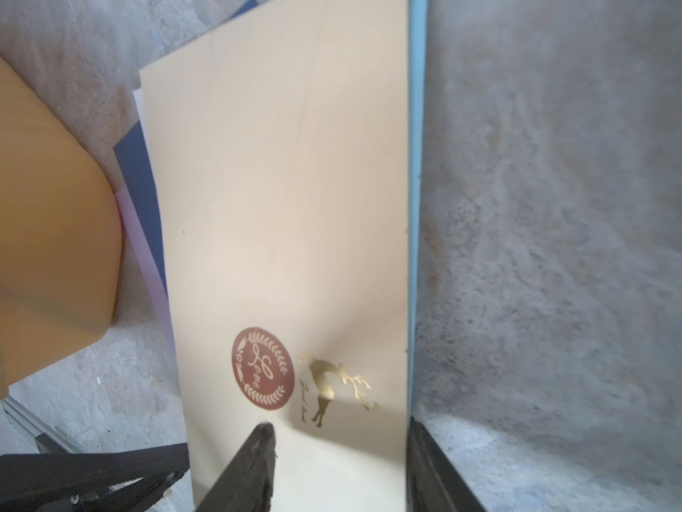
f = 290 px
Q1. left/right + up/down from the tool axis to the cream envelope near <285, 200>
Tell me briefly.
A1. Shift 1.8cm left and 6.5cm up.

Q2. Is the yellow storage box near <36, 222> to the gripper's left or to its right? Tell me briefly.
A2. Easy: left.

Q3. Vertical misalignment, gripper frame, to the yellow storage box near <36, 222>: how much and which way? Tell me briefly.
A3. 4.5cm up.

Q4. If we only count the gripper's forward direction, how far is the cream envelope near <285, 200> from the fingertips? Tell me briefly.
A4. Estimated 3.2cm.

Q5. Moving forward 10cm along where it's aimed, does the hand stay short of the yellow storage box near <36, 222>?
A5. no

